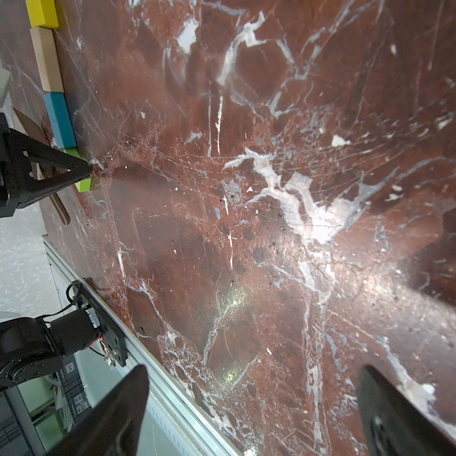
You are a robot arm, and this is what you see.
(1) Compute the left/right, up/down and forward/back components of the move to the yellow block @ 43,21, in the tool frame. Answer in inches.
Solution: left 9, up 6, forward 11
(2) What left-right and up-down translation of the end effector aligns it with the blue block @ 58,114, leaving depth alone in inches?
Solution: left 9, up 3
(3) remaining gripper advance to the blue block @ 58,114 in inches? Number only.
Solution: 11
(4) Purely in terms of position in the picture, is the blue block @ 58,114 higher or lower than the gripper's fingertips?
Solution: higher
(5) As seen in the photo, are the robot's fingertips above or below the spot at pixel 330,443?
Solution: above
